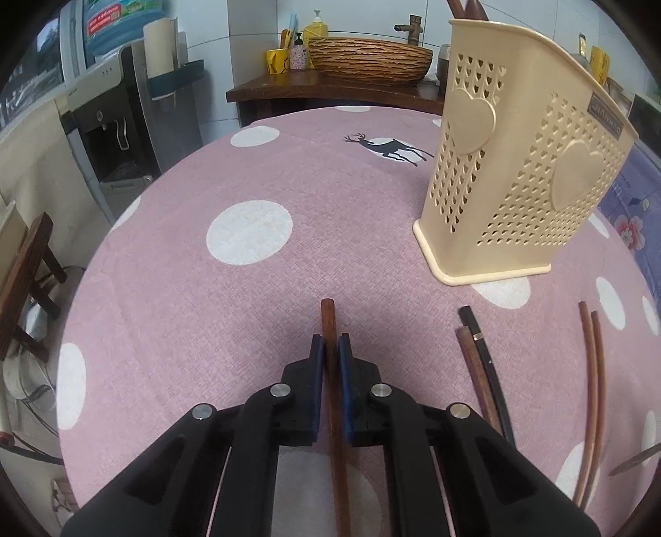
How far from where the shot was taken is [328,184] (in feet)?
0.726

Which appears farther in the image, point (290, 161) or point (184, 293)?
point (290, 161)

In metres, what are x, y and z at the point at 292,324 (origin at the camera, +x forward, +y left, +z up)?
(0.138, 0.021, -0.026)

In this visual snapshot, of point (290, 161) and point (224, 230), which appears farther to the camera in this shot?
point (290, 161)

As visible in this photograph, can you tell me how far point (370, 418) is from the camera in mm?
69

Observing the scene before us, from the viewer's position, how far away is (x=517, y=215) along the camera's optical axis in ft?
0.367

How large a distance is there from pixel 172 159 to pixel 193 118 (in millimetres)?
173

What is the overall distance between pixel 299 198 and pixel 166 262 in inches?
4.76

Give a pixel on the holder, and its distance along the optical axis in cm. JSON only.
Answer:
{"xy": [516, 174], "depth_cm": 8.6}

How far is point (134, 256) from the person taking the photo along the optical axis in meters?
0.167

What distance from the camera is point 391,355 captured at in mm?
128

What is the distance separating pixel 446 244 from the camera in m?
0.144

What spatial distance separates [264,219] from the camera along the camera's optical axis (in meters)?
0.190

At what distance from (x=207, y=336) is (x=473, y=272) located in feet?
0.565

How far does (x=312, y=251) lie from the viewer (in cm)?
17.1

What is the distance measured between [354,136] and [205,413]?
0.330 meters

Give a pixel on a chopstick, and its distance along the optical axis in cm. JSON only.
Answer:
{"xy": [332, 371], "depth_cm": 11.7}

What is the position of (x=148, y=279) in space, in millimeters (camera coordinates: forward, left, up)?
(153, 136, -1)

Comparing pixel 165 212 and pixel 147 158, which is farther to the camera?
pixel 147 158
